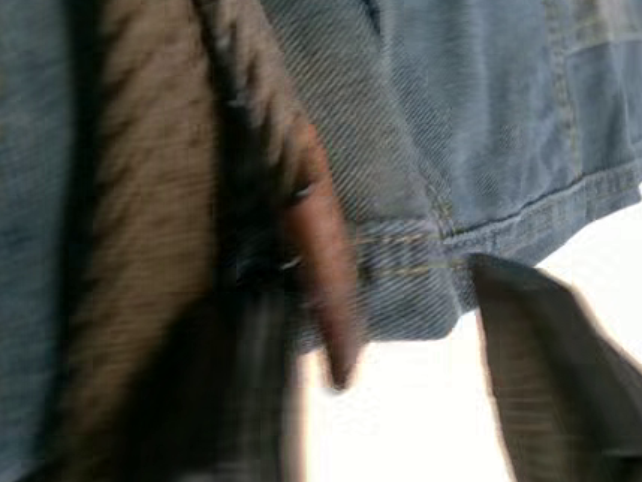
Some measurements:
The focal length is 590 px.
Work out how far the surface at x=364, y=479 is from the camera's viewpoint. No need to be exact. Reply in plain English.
The surface at x=364, y=479 sits 12 cm from the camera.
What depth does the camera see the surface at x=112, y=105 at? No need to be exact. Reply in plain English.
The image puts the surface at x=112, y=105 at a depth of 7 cm.
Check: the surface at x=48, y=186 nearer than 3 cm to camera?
no
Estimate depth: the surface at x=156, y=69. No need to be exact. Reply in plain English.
The image puts the surface at x=156, y=69 at a depth of 7 cm.
